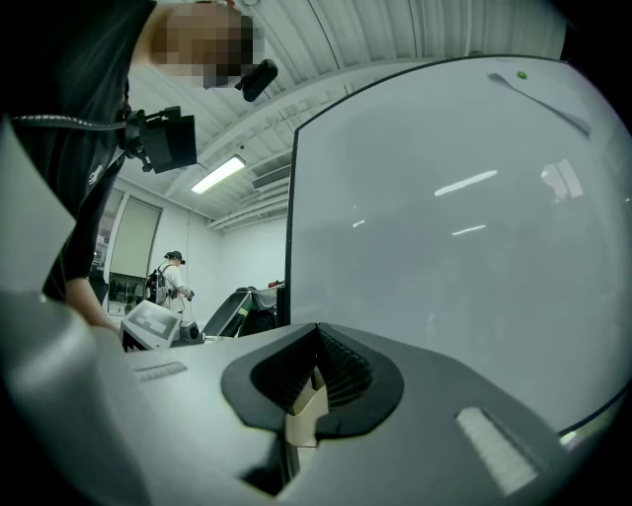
lens-to-point at (357, 216) distance (cm) = 25.6
the point at (351, 150) z-depth (cm) = 28.8
lens-to-point at (432, 195) distance (cm) = 18.2
d(the point at (432, 195), the point at (351, 150)) (cm) = 19.9
